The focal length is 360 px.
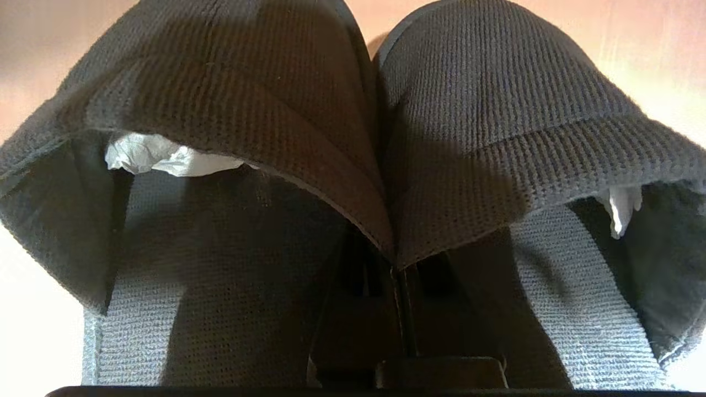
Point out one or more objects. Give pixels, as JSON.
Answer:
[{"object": "slippers", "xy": [353, 138]}]

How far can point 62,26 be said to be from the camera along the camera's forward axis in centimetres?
27.4

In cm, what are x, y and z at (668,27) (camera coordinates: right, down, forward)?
(23.6, -12.9, 26.7)

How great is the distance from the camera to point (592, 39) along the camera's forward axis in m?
0.270

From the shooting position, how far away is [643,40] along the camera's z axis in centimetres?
26.9

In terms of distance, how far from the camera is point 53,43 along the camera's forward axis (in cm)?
27.7

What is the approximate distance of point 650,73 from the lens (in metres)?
0.274

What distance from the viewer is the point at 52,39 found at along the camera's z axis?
27.6 cm

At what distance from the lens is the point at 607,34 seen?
269mm

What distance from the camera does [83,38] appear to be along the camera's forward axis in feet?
0.903

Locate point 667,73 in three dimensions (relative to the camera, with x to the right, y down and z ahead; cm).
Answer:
(24.1, -9.7, 27.3)
